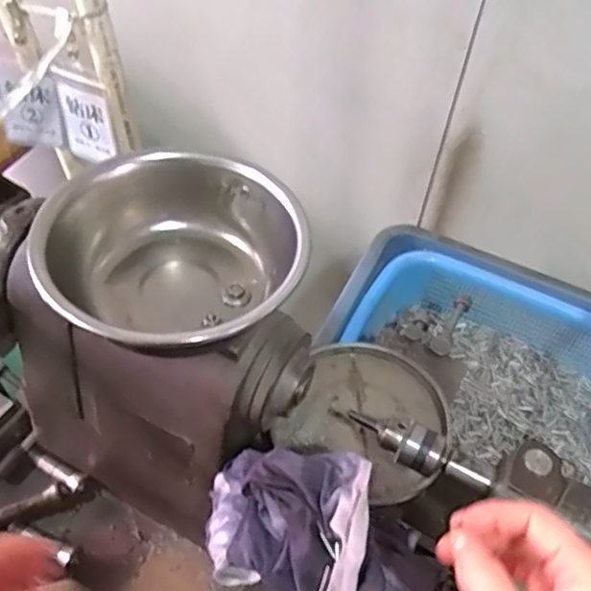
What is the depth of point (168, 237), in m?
0.399
